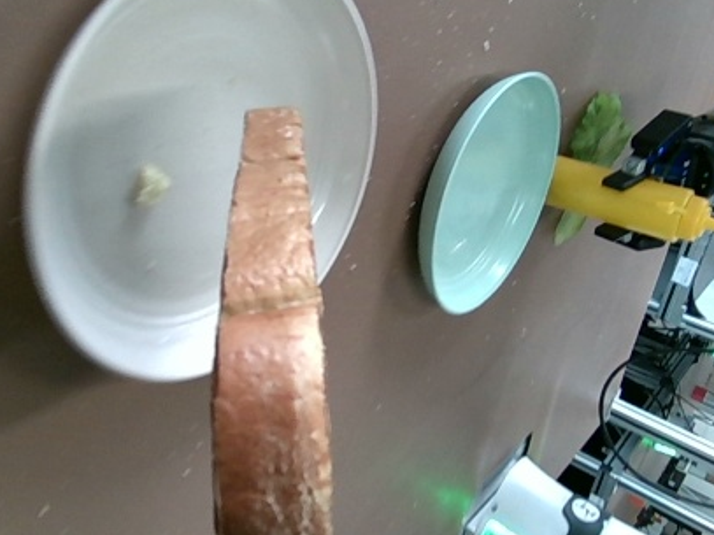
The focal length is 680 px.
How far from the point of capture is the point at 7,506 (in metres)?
0.30

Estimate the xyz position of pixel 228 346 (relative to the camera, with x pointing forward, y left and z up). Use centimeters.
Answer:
(10.3, 2.0, -1.2)

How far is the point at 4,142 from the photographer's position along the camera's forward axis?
237mm

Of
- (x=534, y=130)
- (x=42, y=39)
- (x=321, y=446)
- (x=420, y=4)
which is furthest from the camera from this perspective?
(x=534, y=130)

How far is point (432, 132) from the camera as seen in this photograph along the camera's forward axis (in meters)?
0.49

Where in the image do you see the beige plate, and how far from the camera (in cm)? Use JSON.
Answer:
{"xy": [192, 48], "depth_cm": 28.1}

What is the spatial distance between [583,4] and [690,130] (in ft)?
0.50

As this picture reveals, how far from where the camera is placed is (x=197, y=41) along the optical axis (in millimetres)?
281

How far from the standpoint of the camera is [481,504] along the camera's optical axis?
975mm

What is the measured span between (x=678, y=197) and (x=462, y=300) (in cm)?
20.9

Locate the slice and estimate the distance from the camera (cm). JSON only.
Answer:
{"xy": [274, 416], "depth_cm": 9.8}

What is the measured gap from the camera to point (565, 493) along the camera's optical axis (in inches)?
38.63

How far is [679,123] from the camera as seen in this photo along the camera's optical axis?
633 millimetres

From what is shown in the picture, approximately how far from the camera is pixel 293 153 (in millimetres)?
162

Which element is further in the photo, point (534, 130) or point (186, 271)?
point (534, 130)

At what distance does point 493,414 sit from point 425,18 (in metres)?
0.57

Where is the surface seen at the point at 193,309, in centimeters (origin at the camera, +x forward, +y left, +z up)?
(33.2, 8.1, -2.1)

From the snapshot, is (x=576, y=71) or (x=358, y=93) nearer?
(x=358, y=93)
